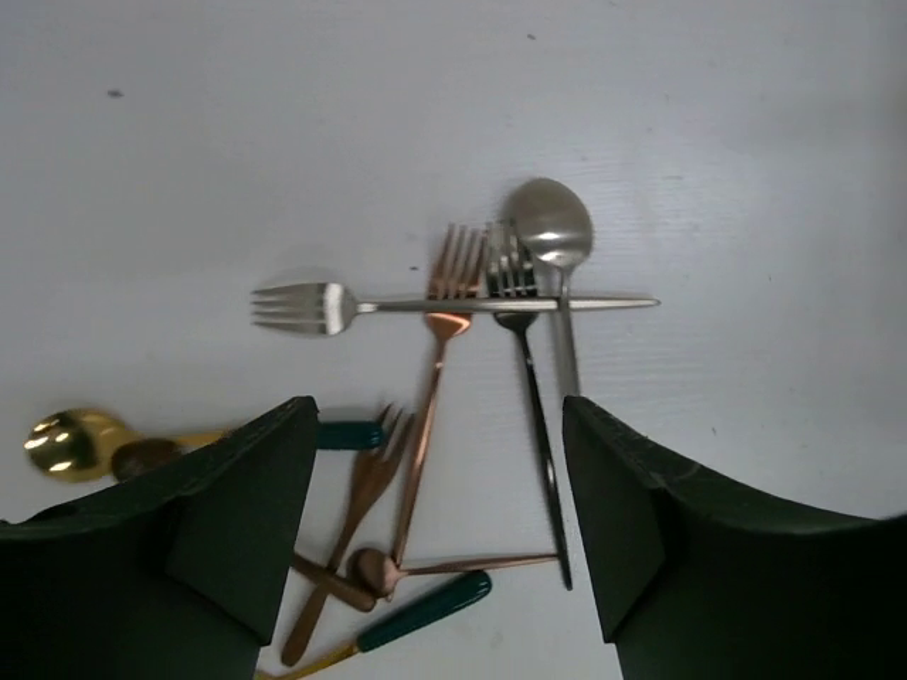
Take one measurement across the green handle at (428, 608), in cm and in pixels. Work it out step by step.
Actual size: about 8.3 cm
Edge pixels: (358, 644), (490, 578)
Size in the image = sqrt((490 - 358)^2 + (644 - 578)^2) = 148 px
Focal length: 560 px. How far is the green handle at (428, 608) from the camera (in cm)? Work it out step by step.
Distance = focal length * actual size / size in the image = 560 * 8.3 / 148 = 31.4 cm
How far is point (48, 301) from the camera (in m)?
0.29
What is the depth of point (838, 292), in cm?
31.9
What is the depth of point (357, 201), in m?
0.30
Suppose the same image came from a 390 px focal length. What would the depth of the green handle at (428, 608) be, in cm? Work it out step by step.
Distance = focal length * actual size / size in the image = 390 * 8.3 / 148 = 21.9 cm
